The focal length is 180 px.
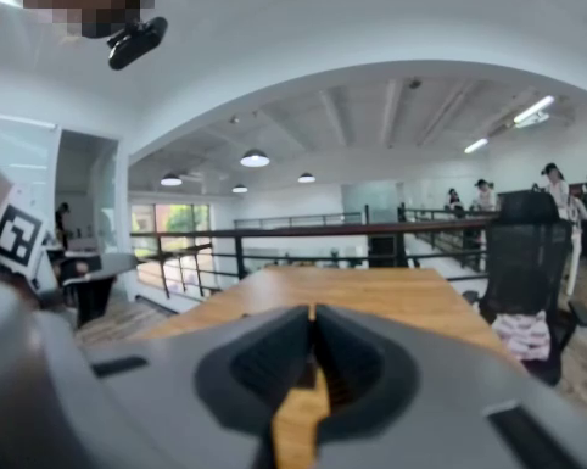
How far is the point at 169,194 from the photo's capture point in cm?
562.6

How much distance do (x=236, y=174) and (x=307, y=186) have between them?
320.0 cm

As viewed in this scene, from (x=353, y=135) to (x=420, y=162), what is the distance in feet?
8.32

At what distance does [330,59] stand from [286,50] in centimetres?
45.2

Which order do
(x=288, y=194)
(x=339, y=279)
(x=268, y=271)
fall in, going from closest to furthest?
1. (x=339, y=279)
2. (x=268, y=271)
3. (x=288, y=194)

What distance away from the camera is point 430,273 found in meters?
0.77

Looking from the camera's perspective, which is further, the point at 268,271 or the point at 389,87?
the point at 389,87

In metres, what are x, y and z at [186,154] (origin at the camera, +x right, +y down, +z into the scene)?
(-3.825, -2.738, 5.696)

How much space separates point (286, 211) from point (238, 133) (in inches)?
132.14

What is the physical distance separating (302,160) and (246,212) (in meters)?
3.22

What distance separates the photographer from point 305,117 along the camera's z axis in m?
4.34

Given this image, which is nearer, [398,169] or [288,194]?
[398,169]

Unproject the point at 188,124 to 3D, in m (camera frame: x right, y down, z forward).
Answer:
(-1.197, -1.175, 1.694)

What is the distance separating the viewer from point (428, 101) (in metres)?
2.88

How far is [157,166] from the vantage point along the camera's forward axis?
5266 millimetres

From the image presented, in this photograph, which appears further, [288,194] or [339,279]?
[288,194]

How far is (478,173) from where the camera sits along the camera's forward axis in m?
4.19

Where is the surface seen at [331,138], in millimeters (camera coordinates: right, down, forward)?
(1264, -3257, 5583)

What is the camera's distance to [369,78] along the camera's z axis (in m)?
1.07

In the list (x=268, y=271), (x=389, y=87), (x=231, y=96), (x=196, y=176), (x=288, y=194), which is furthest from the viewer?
(x=288, y=194)

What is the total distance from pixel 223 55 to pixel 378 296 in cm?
256.3

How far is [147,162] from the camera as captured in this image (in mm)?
5034

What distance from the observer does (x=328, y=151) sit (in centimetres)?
634.0
